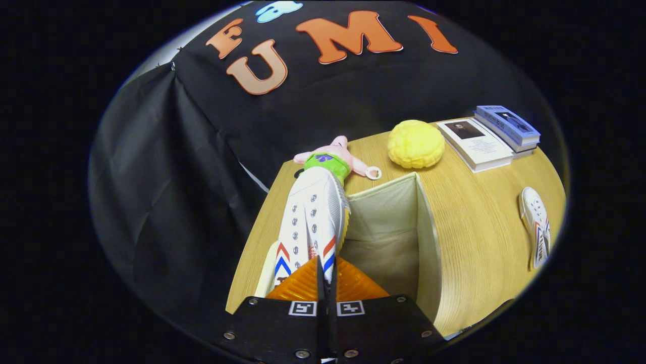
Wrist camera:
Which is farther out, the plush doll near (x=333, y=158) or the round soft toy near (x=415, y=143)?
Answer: The plush doll
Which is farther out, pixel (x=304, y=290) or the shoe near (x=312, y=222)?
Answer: The shoe near (x=312, y=222)
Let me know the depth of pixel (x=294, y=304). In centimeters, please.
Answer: 6.4 cm
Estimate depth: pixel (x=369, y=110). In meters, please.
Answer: 0.630 m
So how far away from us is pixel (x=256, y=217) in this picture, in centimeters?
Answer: 91.4 cm
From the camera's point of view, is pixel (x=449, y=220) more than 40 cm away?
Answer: No
